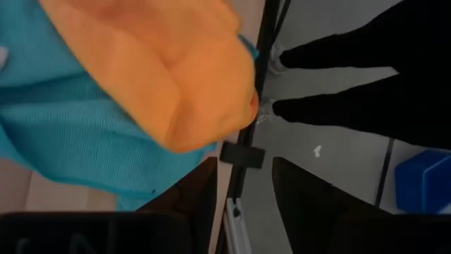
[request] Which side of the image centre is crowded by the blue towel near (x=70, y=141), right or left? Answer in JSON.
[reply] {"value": "left"}
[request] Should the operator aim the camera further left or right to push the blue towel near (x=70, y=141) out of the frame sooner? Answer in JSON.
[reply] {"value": "right"}
